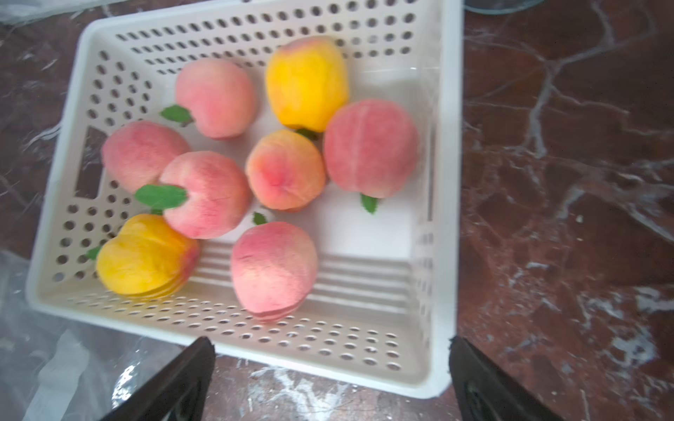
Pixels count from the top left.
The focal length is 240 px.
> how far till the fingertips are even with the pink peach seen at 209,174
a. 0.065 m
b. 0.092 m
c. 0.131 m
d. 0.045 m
c
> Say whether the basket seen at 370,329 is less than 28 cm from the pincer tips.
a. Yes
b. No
a
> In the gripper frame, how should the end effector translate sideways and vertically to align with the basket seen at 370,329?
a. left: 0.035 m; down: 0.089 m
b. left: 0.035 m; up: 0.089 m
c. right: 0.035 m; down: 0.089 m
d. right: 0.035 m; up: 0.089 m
c
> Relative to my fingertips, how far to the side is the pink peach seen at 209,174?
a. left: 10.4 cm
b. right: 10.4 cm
a
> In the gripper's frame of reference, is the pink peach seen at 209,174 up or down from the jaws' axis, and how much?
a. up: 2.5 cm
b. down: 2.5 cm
a
